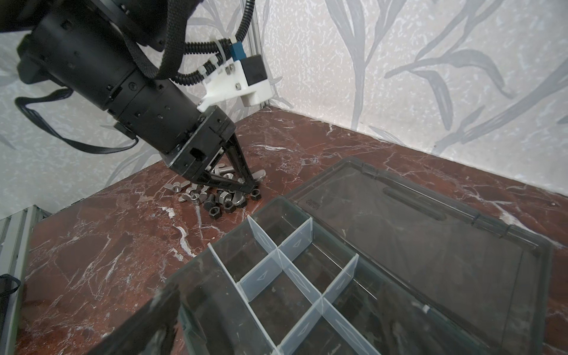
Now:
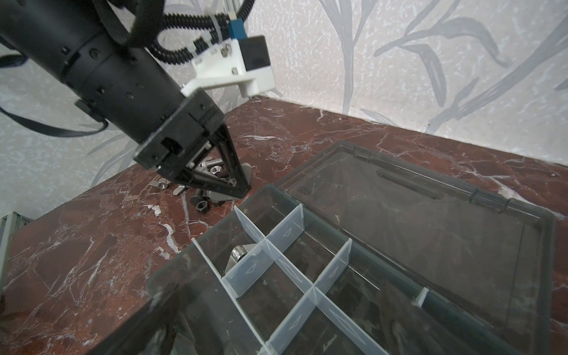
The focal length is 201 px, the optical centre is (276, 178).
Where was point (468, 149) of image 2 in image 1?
[472, 173]
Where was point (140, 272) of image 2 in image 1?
[155, 271]
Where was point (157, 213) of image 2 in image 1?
[171, 215]
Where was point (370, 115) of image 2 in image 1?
[378, 132]
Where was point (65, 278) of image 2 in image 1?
[83, 272]
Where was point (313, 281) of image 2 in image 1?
[322, 292]
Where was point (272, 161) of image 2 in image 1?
[281, 172]
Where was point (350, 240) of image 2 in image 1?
[356, 255]
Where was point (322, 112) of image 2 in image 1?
[331, 126]
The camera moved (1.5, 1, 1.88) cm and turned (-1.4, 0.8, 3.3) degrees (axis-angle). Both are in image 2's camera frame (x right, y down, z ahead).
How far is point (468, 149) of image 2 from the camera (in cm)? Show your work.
Same point in image 1: (472, 173)
Lens distortion: small
With the camera's turn undone = (472, 173) rotated by (1.4, -0.8, -3.3) degrees = (466, 157)
Shift in y = 157 − 149 = 8 px, too small to triangulate
Estimated depth ≈ 35.8 cm
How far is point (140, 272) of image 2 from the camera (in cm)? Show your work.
Same point in image 1: (155, 271)
Lens distortion: small, but non-square pixels can throw off triangulation
Estimated depth ≈ 30.0 cm
